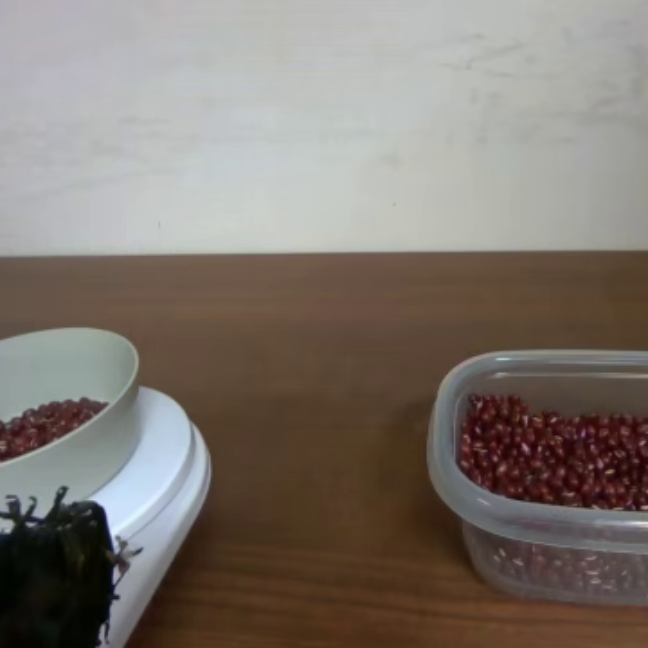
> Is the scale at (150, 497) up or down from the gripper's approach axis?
down
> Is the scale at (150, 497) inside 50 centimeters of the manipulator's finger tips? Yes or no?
yes
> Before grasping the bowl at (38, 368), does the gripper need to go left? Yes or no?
yes
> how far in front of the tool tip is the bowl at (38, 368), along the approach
22.0 centimeters
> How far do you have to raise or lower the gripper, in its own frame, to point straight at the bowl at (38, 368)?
9.1 centimeters down
